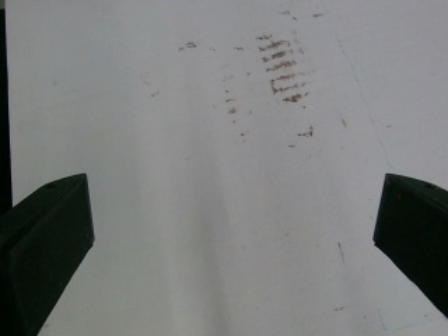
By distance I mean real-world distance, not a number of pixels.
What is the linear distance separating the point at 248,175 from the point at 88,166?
128 mm

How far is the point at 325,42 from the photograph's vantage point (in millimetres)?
286

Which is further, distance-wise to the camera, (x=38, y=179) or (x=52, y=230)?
(x=38, y=179)

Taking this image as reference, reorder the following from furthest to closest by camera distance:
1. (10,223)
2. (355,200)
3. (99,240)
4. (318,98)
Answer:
1. (318,98)
2. (355,200)
3. (99,240)
4. (10,223)

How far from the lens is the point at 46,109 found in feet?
0.809

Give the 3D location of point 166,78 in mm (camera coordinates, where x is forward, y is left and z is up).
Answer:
(263, 51, 78)

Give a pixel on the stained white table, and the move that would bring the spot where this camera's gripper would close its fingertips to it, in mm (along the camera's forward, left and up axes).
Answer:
(189, 174), offset (129, 29, 1)

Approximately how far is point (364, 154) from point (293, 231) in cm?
9.0

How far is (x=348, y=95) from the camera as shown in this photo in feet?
0.894

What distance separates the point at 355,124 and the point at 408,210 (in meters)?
0.196

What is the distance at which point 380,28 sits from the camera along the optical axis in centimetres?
29.6

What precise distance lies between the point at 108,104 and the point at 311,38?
194mm

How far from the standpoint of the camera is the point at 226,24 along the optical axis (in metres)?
0.283

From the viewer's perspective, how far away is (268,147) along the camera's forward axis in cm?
25.3

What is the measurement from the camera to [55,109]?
0.247 meters

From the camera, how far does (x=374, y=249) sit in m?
0.237

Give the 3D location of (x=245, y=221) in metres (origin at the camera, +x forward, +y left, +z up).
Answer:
(0.235, -0.016, -0.041)

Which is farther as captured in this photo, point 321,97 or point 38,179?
point 321,97
